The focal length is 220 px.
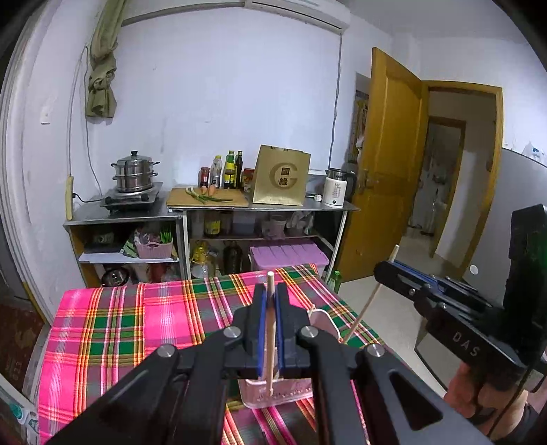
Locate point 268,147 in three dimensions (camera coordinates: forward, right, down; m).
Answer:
(1.078, -0.027, -0.392)

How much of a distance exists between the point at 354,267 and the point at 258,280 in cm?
135.7

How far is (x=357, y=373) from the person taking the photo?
60 millimetres

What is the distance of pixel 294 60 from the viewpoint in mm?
1270

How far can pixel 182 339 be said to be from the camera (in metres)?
0.365

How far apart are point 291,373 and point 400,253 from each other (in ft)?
9.652

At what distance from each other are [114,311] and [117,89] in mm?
1428

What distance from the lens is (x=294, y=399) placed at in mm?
275

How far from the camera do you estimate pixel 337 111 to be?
1.537 m

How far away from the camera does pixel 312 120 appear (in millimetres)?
1511

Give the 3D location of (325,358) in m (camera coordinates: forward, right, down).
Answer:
(0.062, 0.018, 0.047)

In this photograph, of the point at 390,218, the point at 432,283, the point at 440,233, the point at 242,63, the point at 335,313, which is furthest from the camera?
the point at 440,233

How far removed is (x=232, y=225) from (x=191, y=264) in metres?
0.394

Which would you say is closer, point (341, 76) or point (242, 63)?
point (242, 63)

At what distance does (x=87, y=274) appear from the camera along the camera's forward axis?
3.126 ft

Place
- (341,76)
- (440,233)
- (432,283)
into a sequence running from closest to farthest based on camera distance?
1. (432,283)
2. (341,76)
3. (440,233)

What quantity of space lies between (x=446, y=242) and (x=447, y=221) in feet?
0.984

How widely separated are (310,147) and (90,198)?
5.443ft

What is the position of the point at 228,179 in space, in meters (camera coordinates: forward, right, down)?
(1.437, -0.307, -0.298)

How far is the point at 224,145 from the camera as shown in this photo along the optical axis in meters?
1.389

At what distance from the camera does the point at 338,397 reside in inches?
1.77

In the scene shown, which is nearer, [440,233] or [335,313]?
[335,313]
